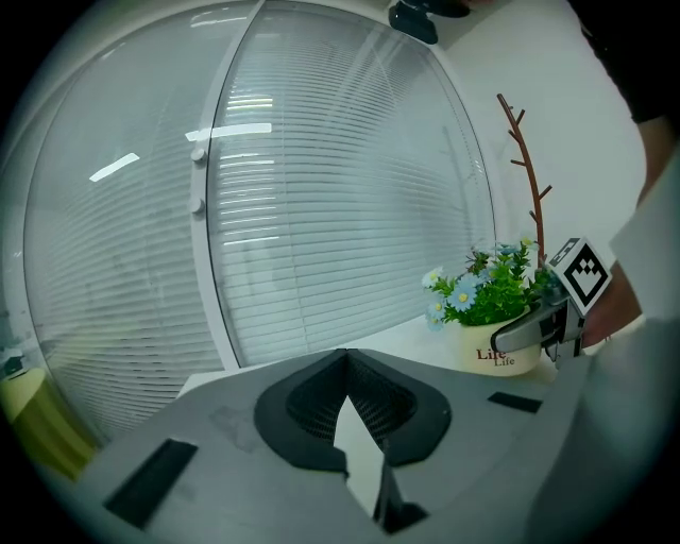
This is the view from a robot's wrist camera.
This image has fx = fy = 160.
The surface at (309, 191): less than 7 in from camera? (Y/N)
N

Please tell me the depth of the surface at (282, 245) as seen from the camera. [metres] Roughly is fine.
approximately 0.30 m

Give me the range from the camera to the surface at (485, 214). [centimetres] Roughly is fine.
approximately 52 cm

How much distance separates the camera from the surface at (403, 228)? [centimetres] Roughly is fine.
approximately 39 cm

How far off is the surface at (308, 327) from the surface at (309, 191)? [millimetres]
approximately 288 mm

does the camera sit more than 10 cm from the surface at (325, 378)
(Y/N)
N

